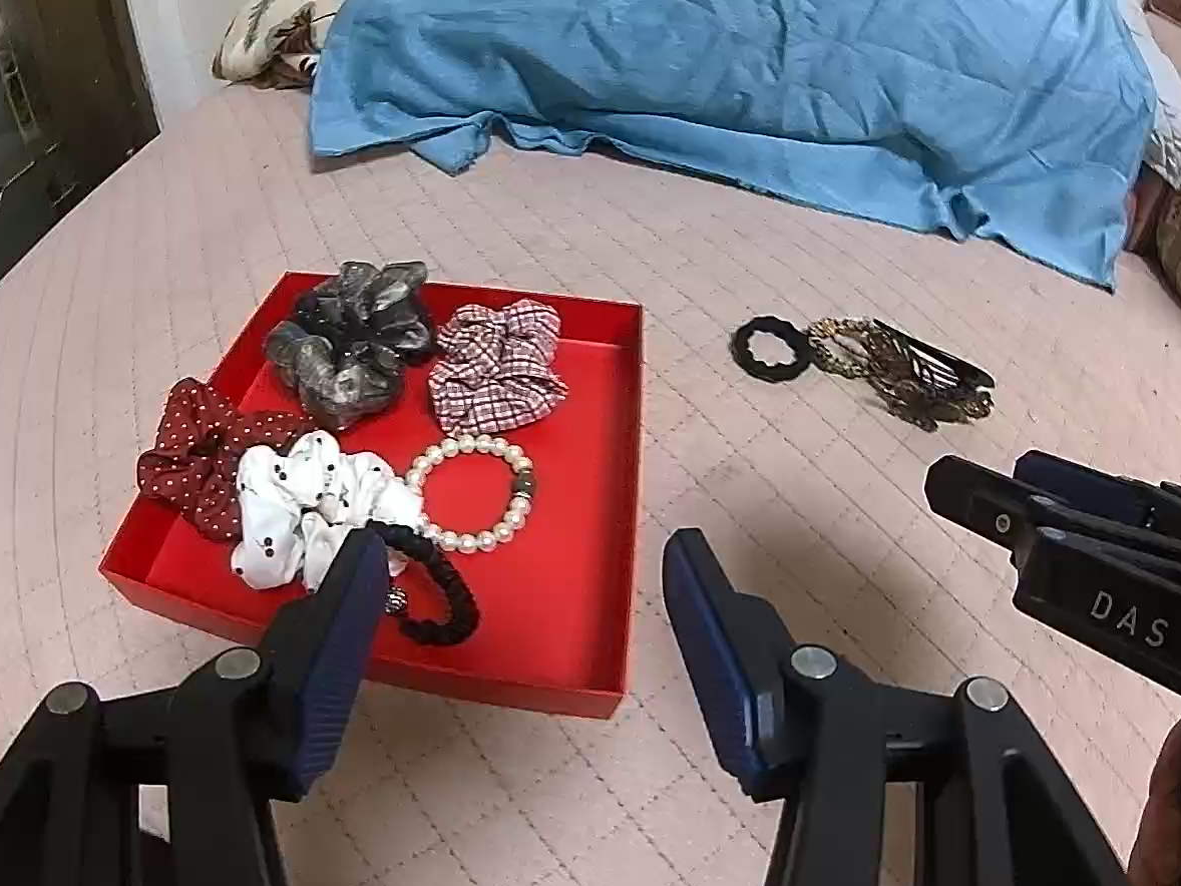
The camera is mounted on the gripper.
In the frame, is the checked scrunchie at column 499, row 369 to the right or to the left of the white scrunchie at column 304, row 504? right
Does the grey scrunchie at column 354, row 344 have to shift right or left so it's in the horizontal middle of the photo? right
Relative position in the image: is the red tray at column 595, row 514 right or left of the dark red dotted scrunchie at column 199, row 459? right
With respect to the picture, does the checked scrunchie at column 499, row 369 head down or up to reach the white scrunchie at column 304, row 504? down
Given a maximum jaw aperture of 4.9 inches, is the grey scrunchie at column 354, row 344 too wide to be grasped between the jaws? no
